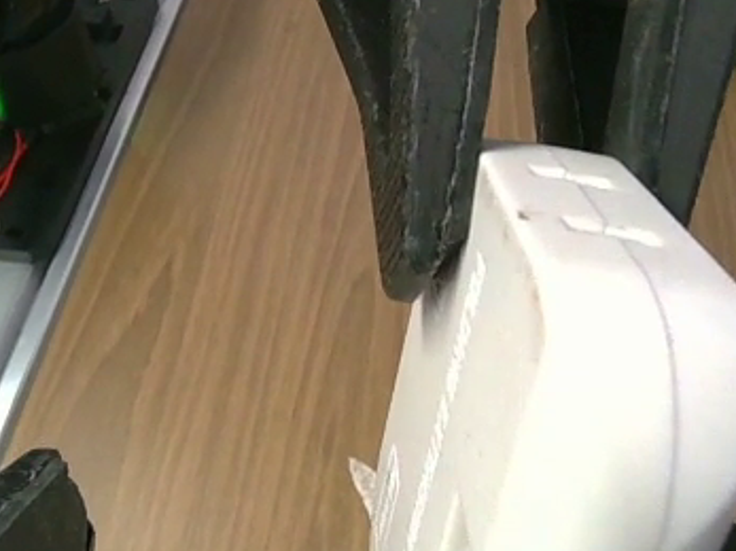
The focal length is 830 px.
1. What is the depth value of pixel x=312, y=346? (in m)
Close to 0.356 m.
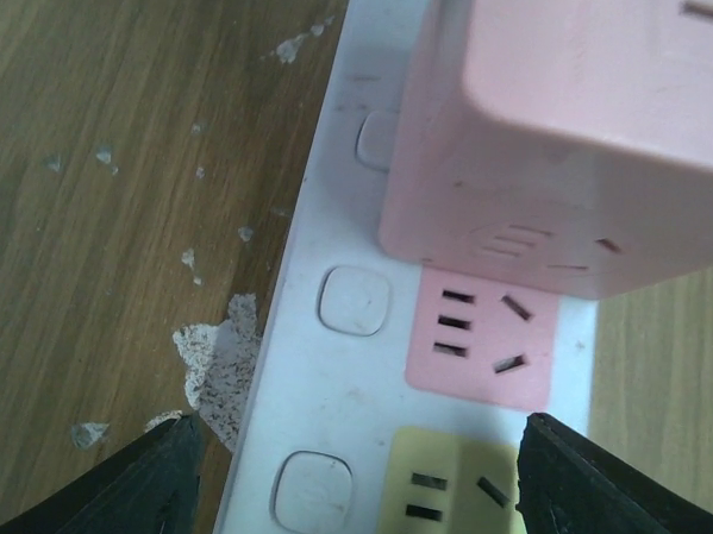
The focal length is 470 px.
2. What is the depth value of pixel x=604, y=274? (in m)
Close to 0.093 m.
